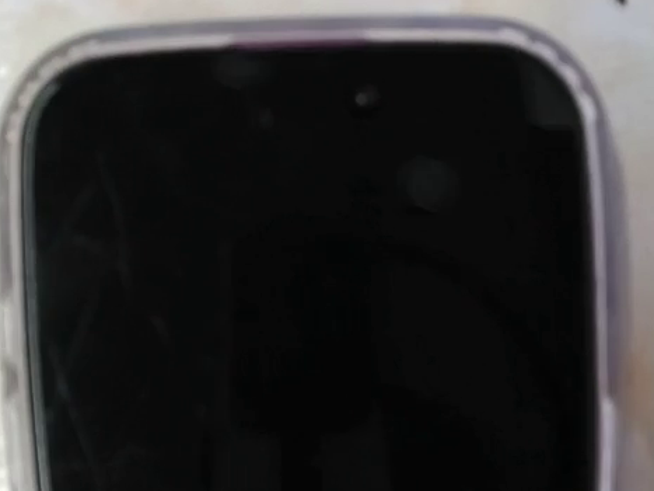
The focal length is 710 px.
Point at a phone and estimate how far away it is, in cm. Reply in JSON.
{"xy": [312, 317], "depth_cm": 8.1}
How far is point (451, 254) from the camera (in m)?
0.081
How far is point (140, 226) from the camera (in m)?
0.081
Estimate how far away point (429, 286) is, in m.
0.081
